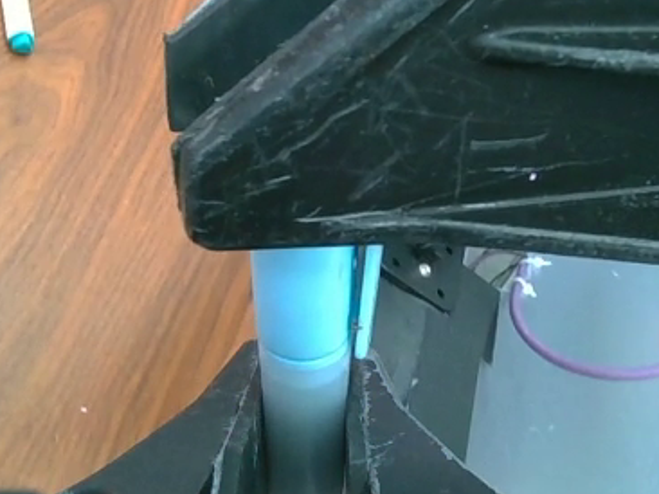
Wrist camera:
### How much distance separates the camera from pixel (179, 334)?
365mm

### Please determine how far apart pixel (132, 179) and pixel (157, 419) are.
133mm

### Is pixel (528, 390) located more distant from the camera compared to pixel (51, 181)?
yes

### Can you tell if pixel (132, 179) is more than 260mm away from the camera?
yes

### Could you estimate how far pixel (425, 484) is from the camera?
77mm

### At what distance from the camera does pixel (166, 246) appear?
384mm

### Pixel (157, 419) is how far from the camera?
338mm

